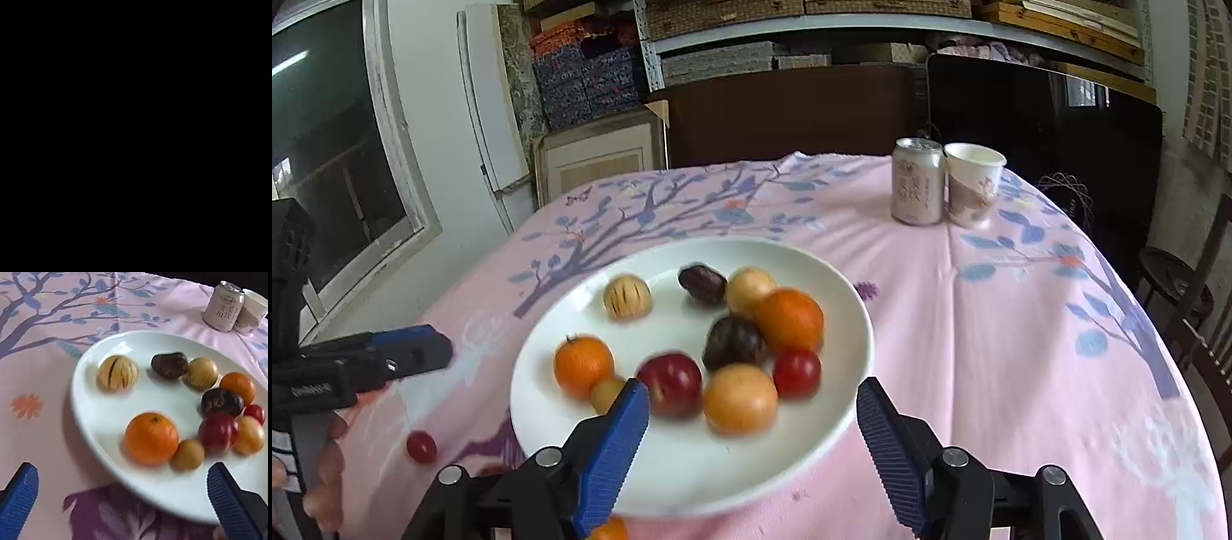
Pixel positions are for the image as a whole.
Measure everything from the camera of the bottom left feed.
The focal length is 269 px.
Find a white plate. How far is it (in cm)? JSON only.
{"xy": [109, 434], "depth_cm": 24.4}
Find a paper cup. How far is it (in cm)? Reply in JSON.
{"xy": [254, 313], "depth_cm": 47.5}
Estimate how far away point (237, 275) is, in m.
1.168
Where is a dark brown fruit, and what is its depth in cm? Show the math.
Pixel: (169, 365)
Edges: (151, 368), (188, 365)
Apparent size = √((188 - 151)² + (368 - 365)²) = 37 px
Physical size ≈ 4.5 cm
Distance from the camera = focal length · physical size / apparent size = 269 · 4.5 / 37 = 32.7 cm
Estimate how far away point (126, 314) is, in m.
0.444
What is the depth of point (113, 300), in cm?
47.1
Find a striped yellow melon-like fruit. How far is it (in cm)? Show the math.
Pixel: (118, 373)
Edges: (96, 374), (138, 374)
Apparent size = 138 - 96 = 42 px
Physical size ≈ 4.3 cm
Distance from the camera = focal length · physical size / apparent size = 269 · 4.3 / 42 = 27.5 cm
